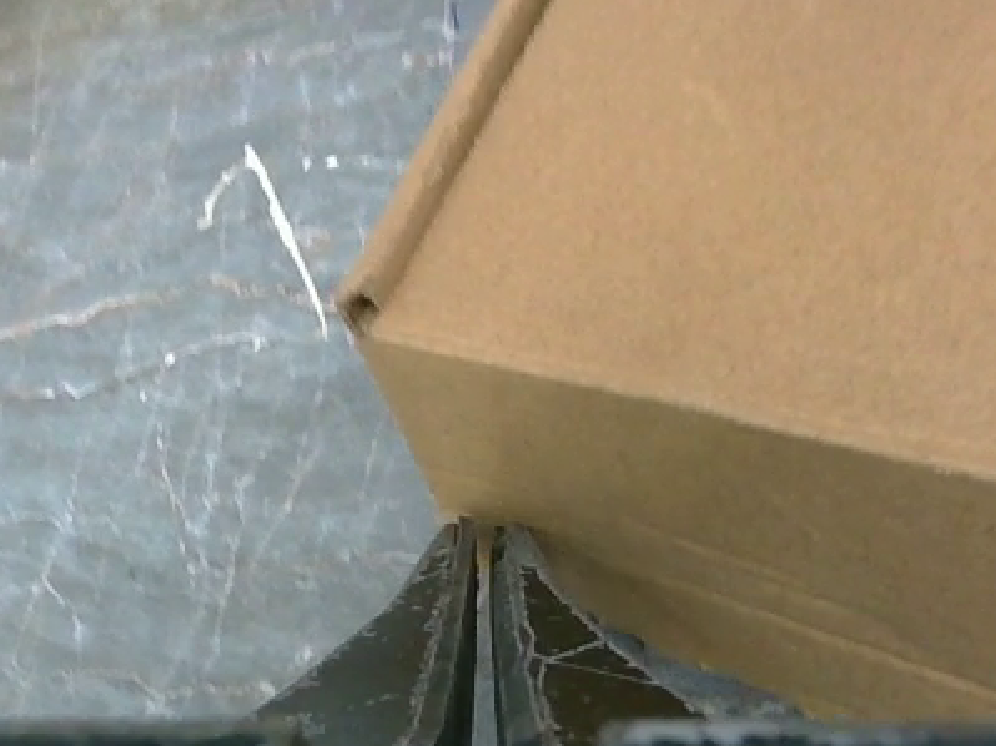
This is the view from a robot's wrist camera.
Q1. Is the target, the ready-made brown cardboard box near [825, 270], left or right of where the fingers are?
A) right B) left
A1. A)

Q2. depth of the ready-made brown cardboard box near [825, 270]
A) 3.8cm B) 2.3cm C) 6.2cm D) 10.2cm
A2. D)

